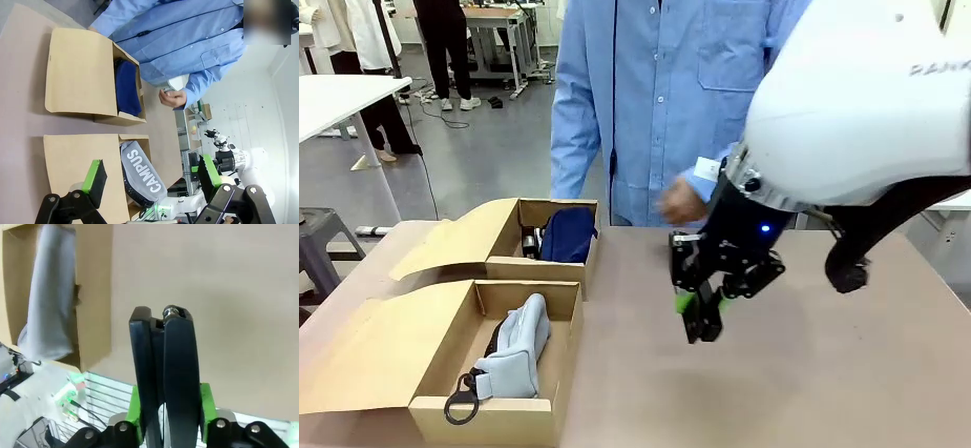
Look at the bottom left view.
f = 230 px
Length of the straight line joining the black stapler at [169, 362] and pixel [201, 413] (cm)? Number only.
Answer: 3.7
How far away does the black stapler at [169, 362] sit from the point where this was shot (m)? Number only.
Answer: 0.114
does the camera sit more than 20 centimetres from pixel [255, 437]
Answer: no
